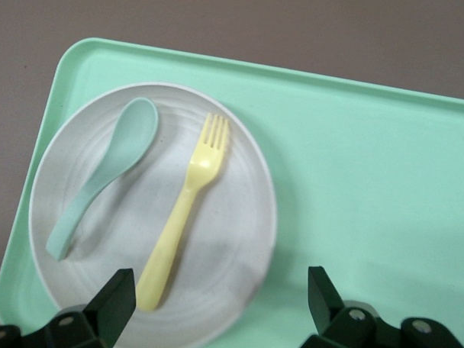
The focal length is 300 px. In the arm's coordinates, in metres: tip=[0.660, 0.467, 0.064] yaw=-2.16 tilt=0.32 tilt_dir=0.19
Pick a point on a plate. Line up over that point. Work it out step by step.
Plate: at (223, 226)
Where the gripper would land: (241, 256)
Offset right in the image ~ -0.014 m
Offset up in the image ~ 0.021 m
Image right, in the arm's axes = (cos(yaw), sin(yaw)) = (cos(-2.16), sin(-2.16)) = (-0.556, -0.831)
Image up, in the arm's axes = (-sin(yaw), cos(yaw)) = (0.831, -0.556)
Move = offset right * image right + offset up * image up = -0.014 * (-0.556, -0.831) + 0.021 * (0.831, -0.556) = (0.025, 0.000) m
Target = tip + move = (0.660, 0.467) + (0.025, 0.000) = (0.685, 0.467) m
Length of the move = sqrt(0.025**2 + 0.000**2) = 0.025 m
Lined up to begin with (within 0.02 m)? 0.025 >= 0.02, so no
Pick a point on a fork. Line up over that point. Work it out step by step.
Fork: at (183, 211)
Where the gripper would land: (241, 256)
Offset right in the image ~ -0.042 m
Offset up in the image ~ 0.033 m
Image right, in the arm's axes = (cos(yaw), sin(yaw)) = (cos(-2.16), sin(-2.16)) = (-0.556, -0.831)
Image up, in the arm's axes = (-sin(yaw), cos(yaw)) = (0.831, -0.556)
Move = offset right * image right + offset up * image up = -0.042 * (-0.556, -0.831) + 0.033 * (0.831, -0.556) = (0.051, 0.017) m
Target = tip + move = (0.660, 0.467) + (0.051, 0.017) = (0.711, 0.484) m
Length of the move = sqrt(0.051**2 + 0.017**2) = 0.054 m
Lined up to begin with (within 0.02 m)? 0.054 >= 0.02, so no
